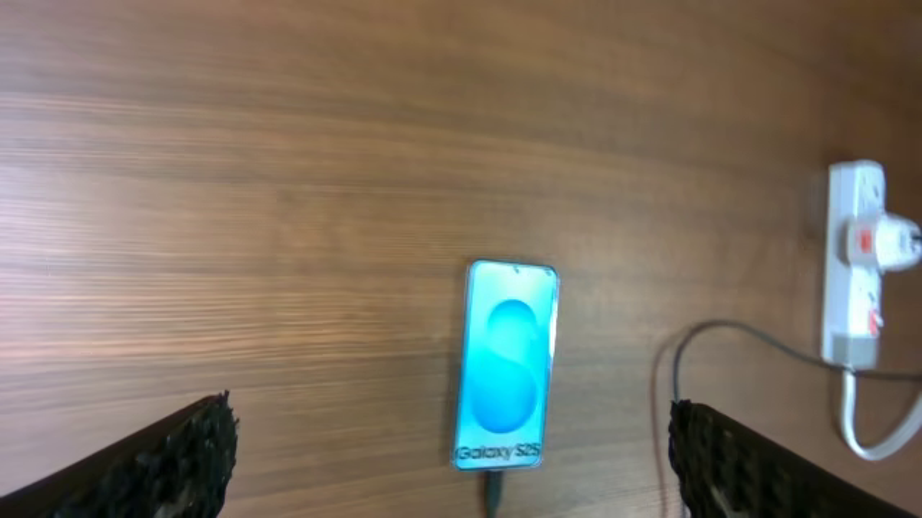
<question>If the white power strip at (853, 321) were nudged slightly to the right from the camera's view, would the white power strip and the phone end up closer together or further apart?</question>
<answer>further apart</answer>
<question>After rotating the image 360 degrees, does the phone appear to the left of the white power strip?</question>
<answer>yes</answer>
